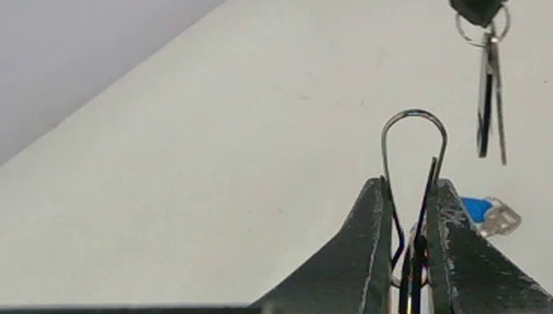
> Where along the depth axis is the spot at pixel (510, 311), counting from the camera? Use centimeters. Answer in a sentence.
The spot at pixel (510, 311) is at a depth of 7.4 centimetres.
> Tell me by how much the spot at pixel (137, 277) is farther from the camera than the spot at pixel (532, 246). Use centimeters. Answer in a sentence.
Taking the spot at pixel (532, 246) as the reference, the spot at pixel (137, 277) is farther away by 12.7 centimetres.
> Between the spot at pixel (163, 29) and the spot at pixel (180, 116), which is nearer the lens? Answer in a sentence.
Comparing the spot at pixel (180, 116) and the spot at pixel (163, 29), the smaller distance from the camera belongs to the spot at pixel (180, 116).
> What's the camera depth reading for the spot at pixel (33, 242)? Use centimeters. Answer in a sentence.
Relative to the camera, the spot at pixel (33, 242) sits at a depth of 63.7 centimetres.
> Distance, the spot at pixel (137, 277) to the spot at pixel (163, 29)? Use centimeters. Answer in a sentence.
The distance of the spot at pixel (137, 277) from the spot at pixel (163, 29) is about 42.0 centimetres.
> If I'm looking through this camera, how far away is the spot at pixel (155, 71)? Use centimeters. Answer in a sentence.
From the viewpoint of this photo, the spot at pixel (155, 71) is 83.5 centimetres away.
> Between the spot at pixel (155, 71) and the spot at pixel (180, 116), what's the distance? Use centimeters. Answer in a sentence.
As the crow flies, the spot at pixel (155, 71) to the spot at pixel (180, 116) is 13.2 centimetres.
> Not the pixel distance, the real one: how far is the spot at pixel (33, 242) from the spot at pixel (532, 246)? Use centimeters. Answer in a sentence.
From the spot at pixel (33, 242) to the spot at pixel (532, 246) it is 43.5 centimetres.
